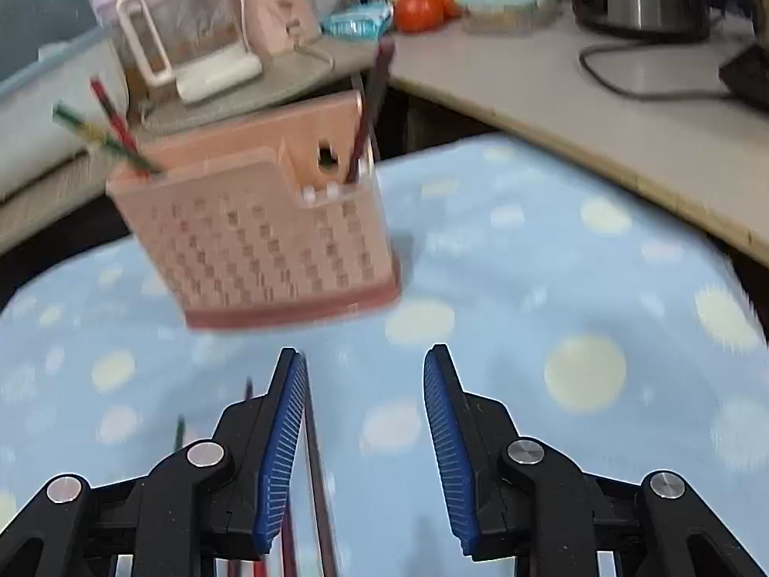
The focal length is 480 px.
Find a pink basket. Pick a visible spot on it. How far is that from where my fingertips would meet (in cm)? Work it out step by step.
Where the fingertips would meet: at (367, 378), depth ≈ 12.9 cm
Pink basket: at (254, 233), depth ≈ 31.5 cm
Ahead = object depth − fingertip depth = 31.5 − 12.9 = 18.6 cm
Right of the fingertips ≈ -7.4 cm
Down from the fingertips ≈ -4.5 cm
Straight-line distance = √(ahead² + right² + down²) = √(18.6² + (-7.4)² + (-4.5)²) = 20.5 cm
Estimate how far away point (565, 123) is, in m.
0.445
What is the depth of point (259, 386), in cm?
32.3
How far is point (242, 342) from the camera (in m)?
0.361
